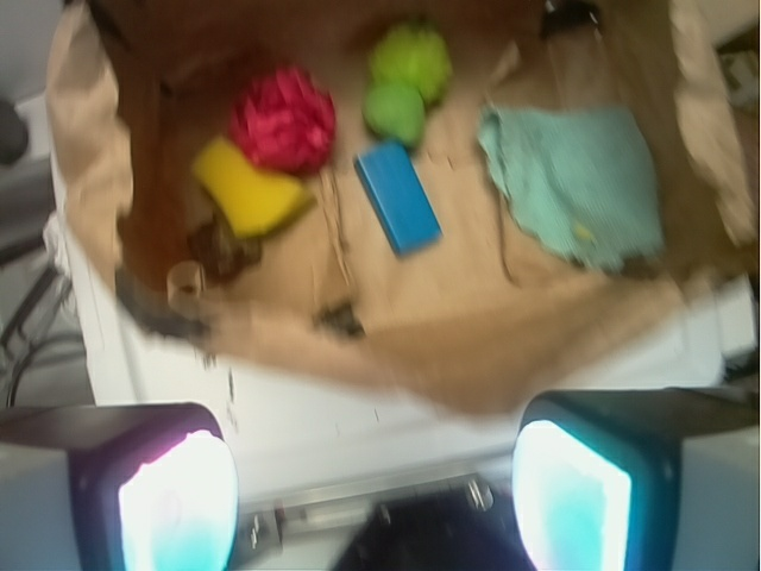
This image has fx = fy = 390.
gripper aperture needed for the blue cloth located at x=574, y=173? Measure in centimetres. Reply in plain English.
Width-wise, the blue cloth located at x=574, y=173 comes in at 8.3 centimetres.
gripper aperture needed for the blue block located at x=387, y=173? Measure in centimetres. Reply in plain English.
Width-wise, the blue block located at x=387, y=173 comes in at 3.1 centimetres.
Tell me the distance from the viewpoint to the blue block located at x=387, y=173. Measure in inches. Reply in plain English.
The blue block located at x=387, y=173 appears at a camera distance of 9.1 inches.
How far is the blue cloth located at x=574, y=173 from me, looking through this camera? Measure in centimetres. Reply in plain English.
In this image, the depth of the blue cloth located at x=574, y=173 is roughly 22.4 centimetres.
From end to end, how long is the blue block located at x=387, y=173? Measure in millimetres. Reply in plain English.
Measured end to end, the blue block located at x=387, y=173 is approximately 64 millimetres.
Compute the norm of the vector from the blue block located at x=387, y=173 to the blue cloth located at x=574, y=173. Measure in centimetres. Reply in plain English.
The blue block located at x=387, y=173 and the blue cloth located at x=574, y=173 are 11.0 centimetres apart.
